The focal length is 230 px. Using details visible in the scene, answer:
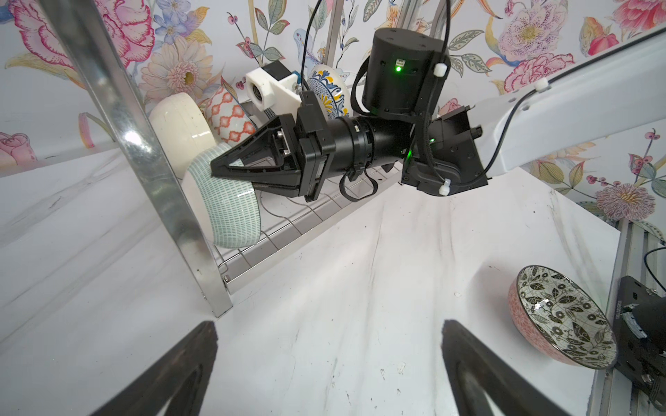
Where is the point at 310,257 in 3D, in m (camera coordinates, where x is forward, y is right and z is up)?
(0.345, -0.028, -0.076)

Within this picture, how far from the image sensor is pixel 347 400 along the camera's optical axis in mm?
249

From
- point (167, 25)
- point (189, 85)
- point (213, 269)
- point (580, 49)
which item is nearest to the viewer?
point (213, 269)

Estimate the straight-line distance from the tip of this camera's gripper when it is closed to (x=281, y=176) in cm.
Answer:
14.6

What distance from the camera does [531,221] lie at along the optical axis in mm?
480

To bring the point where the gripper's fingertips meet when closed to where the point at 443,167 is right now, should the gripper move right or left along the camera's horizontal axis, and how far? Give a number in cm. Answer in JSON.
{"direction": "right", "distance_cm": 11.3}

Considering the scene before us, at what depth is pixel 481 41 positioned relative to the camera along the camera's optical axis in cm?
62.4

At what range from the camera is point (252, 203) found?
9.06 inches

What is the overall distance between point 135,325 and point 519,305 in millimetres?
457

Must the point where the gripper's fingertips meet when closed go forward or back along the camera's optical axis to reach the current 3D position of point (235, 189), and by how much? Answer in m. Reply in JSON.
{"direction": "forward", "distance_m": 0.128}

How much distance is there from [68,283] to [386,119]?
0.402 m

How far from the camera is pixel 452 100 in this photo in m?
0.732

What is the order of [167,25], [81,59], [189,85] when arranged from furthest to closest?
[189,85] → [167,25] → [81,59]

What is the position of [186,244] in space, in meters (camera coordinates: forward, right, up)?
(0.179, -0.110, -0.031)

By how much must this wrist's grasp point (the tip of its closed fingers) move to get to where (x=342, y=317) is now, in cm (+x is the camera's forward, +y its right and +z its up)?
(20.7, 1.8, -8.8)

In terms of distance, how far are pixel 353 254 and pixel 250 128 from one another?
0.228m

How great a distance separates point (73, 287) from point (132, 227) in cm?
8.4

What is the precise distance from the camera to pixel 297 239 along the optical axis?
0.280 meters

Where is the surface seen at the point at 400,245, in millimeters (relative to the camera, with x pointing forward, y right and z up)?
(385, 116, -68)

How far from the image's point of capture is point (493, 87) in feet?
2.109

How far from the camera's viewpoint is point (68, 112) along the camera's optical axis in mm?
380

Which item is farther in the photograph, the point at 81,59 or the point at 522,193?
the point at 522,193

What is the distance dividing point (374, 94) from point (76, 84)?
1.555ft

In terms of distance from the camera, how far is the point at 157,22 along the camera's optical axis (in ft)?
1.277

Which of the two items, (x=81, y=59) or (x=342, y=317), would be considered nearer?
(x=81, y=59)

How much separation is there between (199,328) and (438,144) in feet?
0.792
